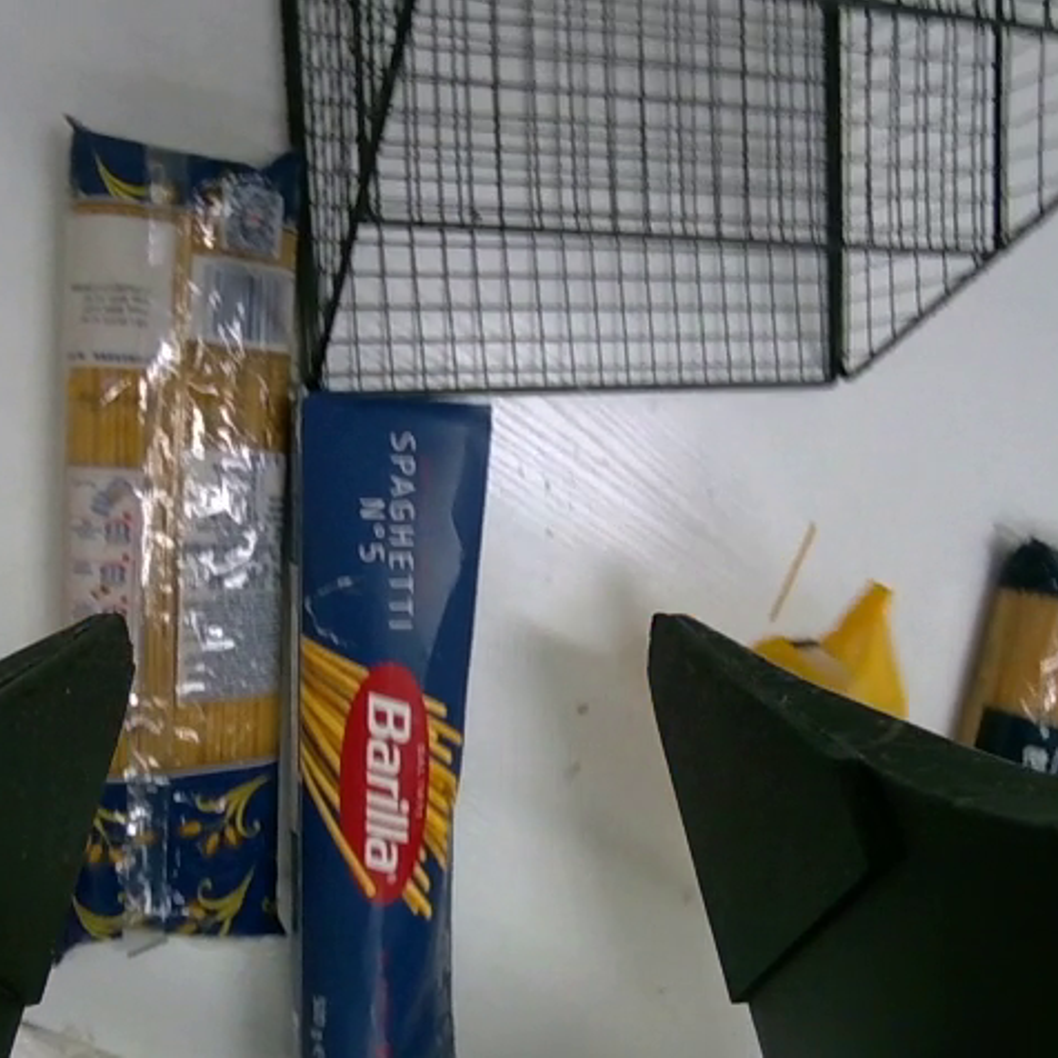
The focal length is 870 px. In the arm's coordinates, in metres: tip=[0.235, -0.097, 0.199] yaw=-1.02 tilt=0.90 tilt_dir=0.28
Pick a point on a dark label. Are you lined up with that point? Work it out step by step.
Dark label: pixel (1045, 747)
Where the gripper would land if lowered straight down: (251, 567)
Offset right in the image ≈ 0.385 m
Offset up in the image ≈ -0.098 m
Image right, in the arm's axes = (cos(yaw), sin(yaw)) = (cos(-1.02), sin(-1.02)) = (0.523, -0.852)
Image up, in the arm's axes = (-sin(yaw), cos(yaw)) = (0.852, 0.523)
Move = offset right · image right + offset up · image up = 0.385 · (0.523, -0.852) + (-0.098) · (0.852, 0.523) = (0.118, -0.379) m
Goal = tip + move = (0.235, -0.097) + (0.118, -0.379) = (0.353, -0.476) m
Distance to move = √(0.118² + (-0.379)²) = 0.397 m
Lined up (within 0.02 m)? 0.397 ≥ 0.02, so no
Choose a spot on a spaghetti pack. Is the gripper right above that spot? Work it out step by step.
Spaghetti pack: pixel (394, 470)
Where the gripper would land if lowered straight down: (251, 567)
Offset right in the image ≈ 0.048 m
Offset up in the image ≈ 0.035 m
Image right, in the arm's axes = (cos(yaw), sin(yaw)) = (cos(-1.02), sin(-1.02)) = (0.523, -0.852)
Image up, in the arm's axes = (-sin(yaw), cos(yaw)) = (0.852, 0.523)
Move = offset right · image right + offset up · image up = 0.048 · (0.523, -0.852) + 0.035 · (0.852, 0.523) = (0.055, -0.023) m
Goal = tip + move = (0.235, -0.097) + (0.055, -0.023) = (0.290, -0.120) m
Distance to move = √(0.055² + (-0.023)²) = 0.060 m
Lined up (within 0.02 m)? 0.060 ≥ 0.02, so no
